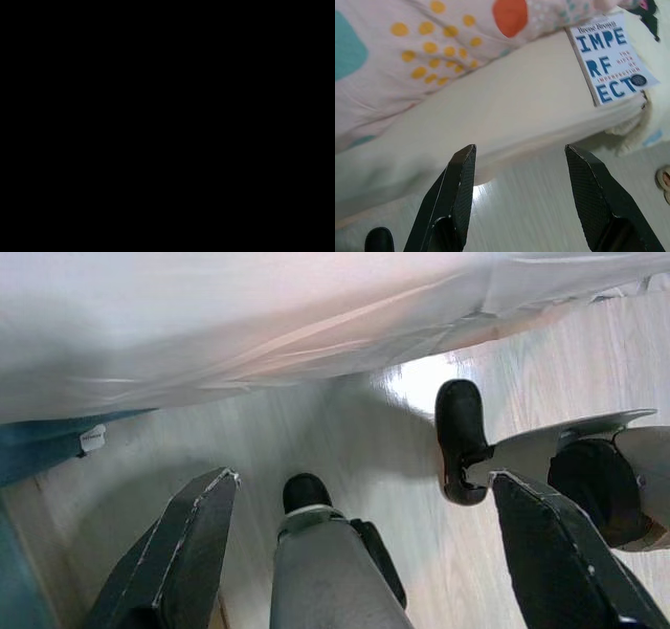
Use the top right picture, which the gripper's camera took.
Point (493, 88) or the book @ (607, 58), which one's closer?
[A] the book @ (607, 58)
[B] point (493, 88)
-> B
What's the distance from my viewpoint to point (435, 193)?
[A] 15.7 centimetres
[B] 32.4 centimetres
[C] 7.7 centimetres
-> C
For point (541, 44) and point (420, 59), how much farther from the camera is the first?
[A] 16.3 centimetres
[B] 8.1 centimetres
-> A
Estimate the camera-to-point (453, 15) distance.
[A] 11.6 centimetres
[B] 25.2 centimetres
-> B
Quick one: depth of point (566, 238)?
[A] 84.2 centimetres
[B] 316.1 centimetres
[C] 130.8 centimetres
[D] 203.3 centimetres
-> A
